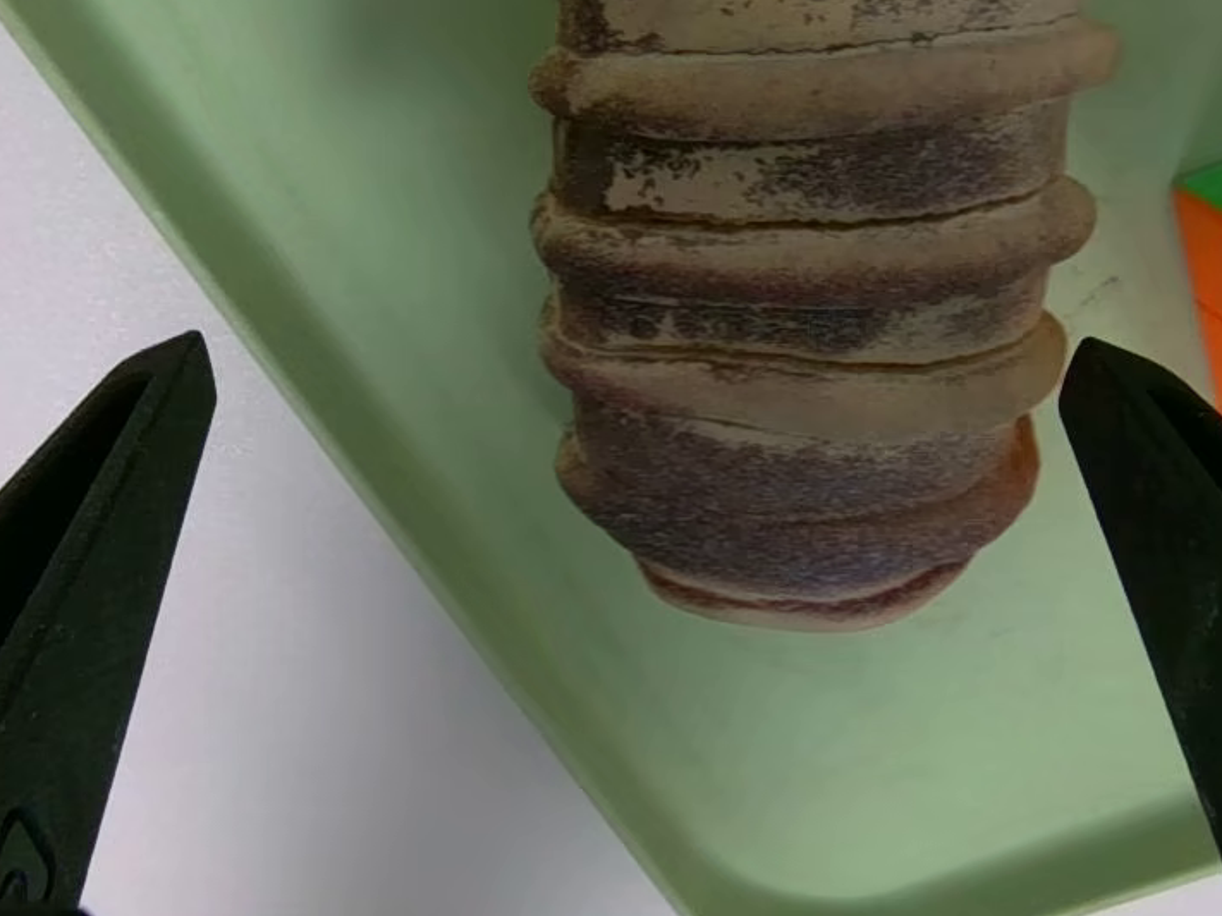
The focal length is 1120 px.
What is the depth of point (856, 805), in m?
0.212
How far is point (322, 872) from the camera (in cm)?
23.6
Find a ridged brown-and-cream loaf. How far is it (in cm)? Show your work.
Position in the image: (813, 213)
Endpoints: (535, 213), (1092, 213)
Span in the image = 1092 - 535 = 557 px
Real span ~ 6.6 cm
Depth = focal length * real span / span in the image = 1120 * 6.6 / 557 = 13.3 cm
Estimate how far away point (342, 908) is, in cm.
24.1
